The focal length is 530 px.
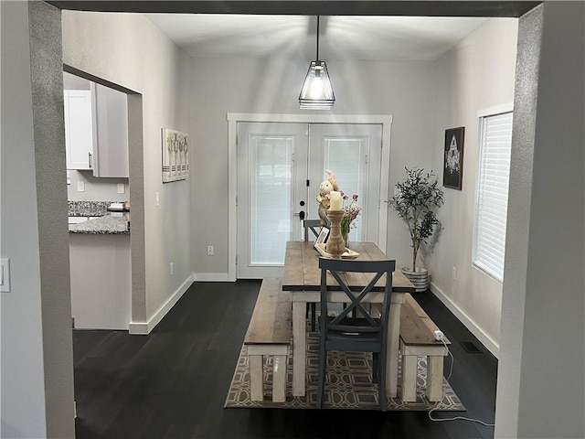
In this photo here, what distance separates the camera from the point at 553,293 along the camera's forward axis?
195cm

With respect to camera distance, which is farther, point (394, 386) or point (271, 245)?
point (271, 245)

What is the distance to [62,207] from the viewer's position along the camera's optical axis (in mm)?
2168

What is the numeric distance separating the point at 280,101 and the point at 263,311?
10.1 feet

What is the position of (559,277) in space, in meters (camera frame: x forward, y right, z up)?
(1.94, 0.97, -0.21)

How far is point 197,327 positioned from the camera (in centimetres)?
475

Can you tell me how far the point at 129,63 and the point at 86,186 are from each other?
236 centimetres

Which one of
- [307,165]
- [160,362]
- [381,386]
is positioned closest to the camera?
[381,386]

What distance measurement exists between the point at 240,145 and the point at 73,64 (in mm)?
3228

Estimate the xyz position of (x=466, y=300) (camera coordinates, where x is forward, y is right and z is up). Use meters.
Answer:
(4.89, 1.60, -0.74)

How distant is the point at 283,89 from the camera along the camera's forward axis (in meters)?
6.09

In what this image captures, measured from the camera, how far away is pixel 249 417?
125 inches

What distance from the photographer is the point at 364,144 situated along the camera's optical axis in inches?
245

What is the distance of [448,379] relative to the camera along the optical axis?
3748 mm

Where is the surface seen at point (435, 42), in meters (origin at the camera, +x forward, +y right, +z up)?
(5.16, 1.38, 1.71)

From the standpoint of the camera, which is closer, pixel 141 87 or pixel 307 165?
pixel 141 87

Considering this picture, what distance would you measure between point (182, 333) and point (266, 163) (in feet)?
7.97

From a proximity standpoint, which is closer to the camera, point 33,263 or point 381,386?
point 33,263

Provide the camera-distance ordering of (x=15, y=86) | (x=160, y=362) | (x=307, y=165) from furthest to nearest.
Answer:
(x=307, y=165) > (x=160, y=362) > (x=15, y=86)

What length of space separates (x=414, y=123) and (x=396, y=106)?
28 centimetres

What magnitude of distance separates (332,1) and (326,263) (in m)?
1.64

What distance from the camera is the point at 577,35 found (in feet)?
6.02

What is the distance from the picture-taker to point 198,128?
6188 millimetres
